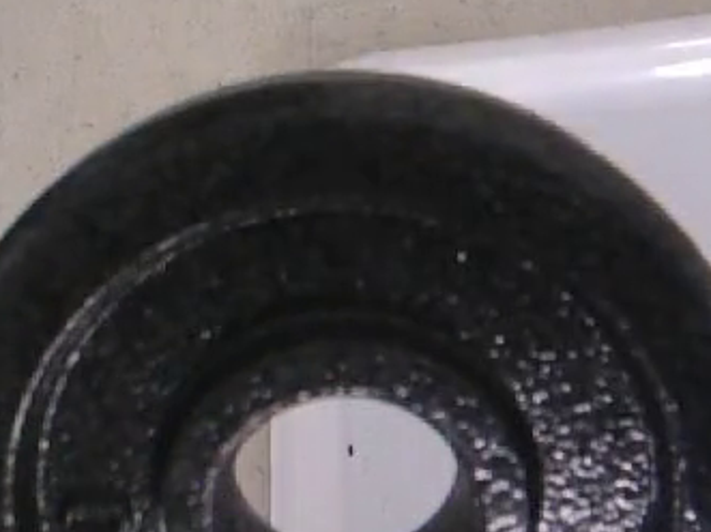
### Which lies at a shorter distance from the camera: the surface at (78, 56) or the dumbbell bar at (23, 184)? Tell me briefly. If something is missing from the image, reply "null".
null

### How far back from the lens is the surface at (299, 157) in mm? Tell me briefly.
The camera depth at the surface at (299, 157) is 101mm.

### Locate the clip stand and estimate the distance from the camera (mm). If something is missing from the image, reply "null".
null

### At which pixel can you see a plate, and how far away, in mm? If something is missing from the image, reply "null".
(531, 438), 111mm

